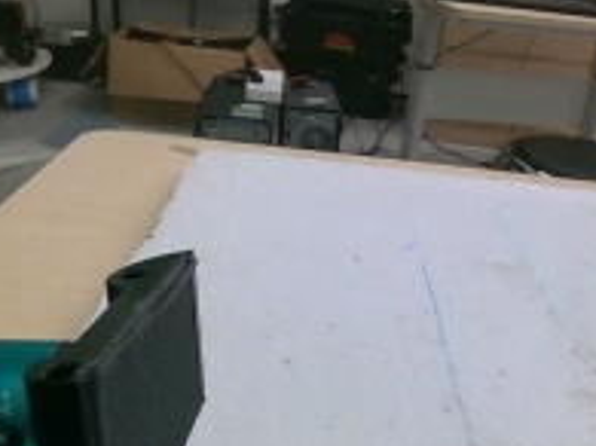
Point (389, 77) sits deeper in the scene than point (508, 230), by 247 centimetres.
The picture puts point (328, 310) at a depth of 28 centimetres.
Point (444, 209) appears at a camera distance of 39 centimetres.
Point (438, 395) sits 23 centimetres from the camera.
